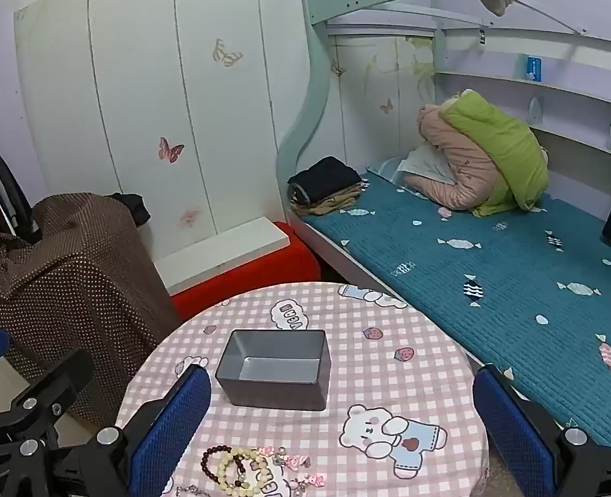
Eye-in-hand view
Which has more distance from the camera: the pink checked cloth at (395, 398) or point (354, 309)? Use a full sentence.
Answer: Comparing how far point (354, 309) and the pink checked cloth at (395, 398) are from the camera, the farther is point (354, 309).
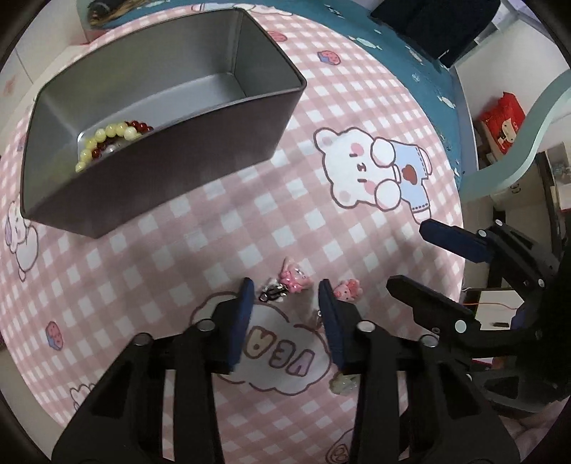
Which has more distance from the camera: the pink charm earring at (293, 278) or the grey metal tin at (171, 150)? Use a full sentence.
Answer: Comparing how far the grey metal tin at (171, 150) and the pink charm earring at (293, 278) are from the camera, the farther is the pink charm earring.
